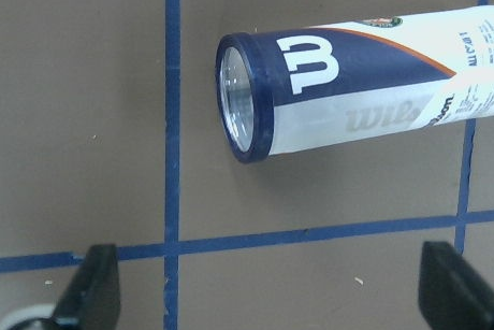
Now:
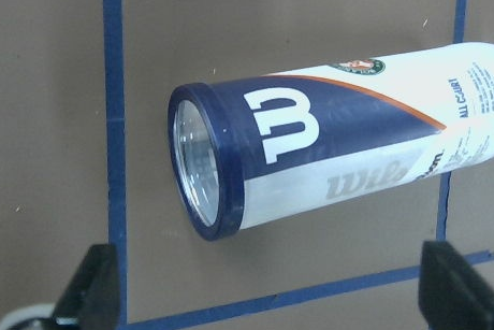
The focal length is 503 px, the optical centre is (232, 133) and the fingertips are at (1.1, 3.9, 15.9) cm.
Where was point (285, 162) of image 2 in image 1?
[309, 93]
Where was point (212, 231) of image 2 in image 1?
[247, 155]
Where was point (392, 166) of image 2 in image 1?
[405, 105]
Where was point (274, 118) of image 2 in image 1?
[300, 58]
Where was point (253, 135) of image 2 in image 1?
[283, 71]
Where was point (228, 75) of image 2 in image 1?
[267, 29]
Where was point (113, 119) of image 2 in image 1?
[171, 67]
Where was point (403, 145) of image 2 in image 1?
[415, 87]
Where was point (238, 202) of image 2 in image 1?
[269, 128]
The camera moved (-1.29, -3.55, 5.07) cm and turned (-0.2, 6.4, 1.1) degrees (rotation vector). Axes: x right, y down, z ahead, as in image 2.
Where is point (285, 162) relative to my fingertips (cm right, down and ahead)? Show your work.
Match in image 1: (309, 93)
Lens distortion: small
Without the rotation = (309, 93) rotated by (0.2, -6.4, -1.1) degrees = (251, 91)
Parallax in y = 91 - 162 = -71 px
Pixels from centre = 91 - 133 = -42 px
Depth = (focal length × move down - pixels from centre × move ahead) / parallax = (503 × (-3.55) - (-42) × 5.07) / (-71) = (-1785.65 - (-212.94)) / (-71) = -1572.71 / (-71) = 22.2 cm
Right of the camera = (x - centre x) × depth / focal length = (285 - 232) × 22.2 / 503 = 2.3 cm
Down from the camera = (y - centre y) × depth / focal length = (162 - 133) × 22.2 / 503 = 1.3 cm
From the fingertips = (right, down, depth) - fingertips = (2.3, 1.3, 22.2) - (1.1, 3.9, 15.9) = (1.2, -2.6, 6.3) cm
Between the fingers? no
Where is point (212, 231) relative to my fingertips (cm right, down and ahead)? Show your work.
Match in image 1: (247, 155)
Lens distortion: small
Without the rotation = (247, 155) rotated by (0.2, -6.4, -1.1) degrees = (191, 154)
Parallax in y = 154 - 231 = -77 px
Pixels from centre = 154 - 133 = 21 px
Depth = (focal length × move down - pixels from centre × move ahead) / parallax = (503 × (-3.55) - 21 × 5.07) / (-77) = (-1785.65 - 106.47) / (-77) = -1892.12 / (-77) = 24.6 cm
Right of the camera = (x - centre x) × depth / focal length = (212 - 232) × 24.6 / 503 = -1.0 cm
Down from the camera = (y - centre y) × depth / focal length = (231 - 133) × 24.6 / 503 = 4.8 cm
From the fingertips = (right, down, depth) - fingertips = (-1.0, 4.8, 24.6) - (1.1, 3.9, 15.9) = (-2.1, 0.9, 8.7) cm
Between the fingers? no
